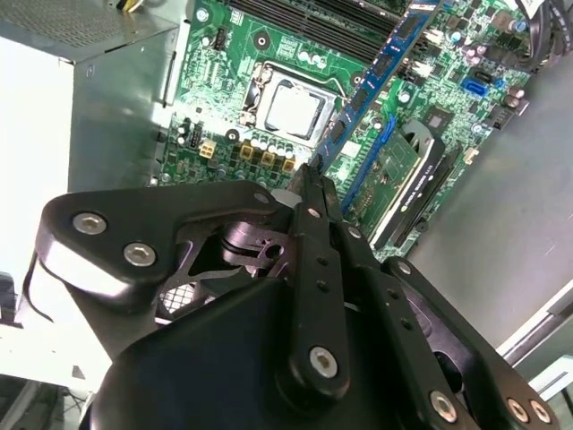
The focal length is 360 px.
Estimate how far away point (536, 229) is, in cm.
22.0
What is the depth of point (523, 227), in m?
0.23
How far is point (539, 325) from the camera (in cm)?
18.2
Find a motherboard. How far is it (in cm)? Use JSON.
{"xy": [271, 67], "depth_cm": 25.6}
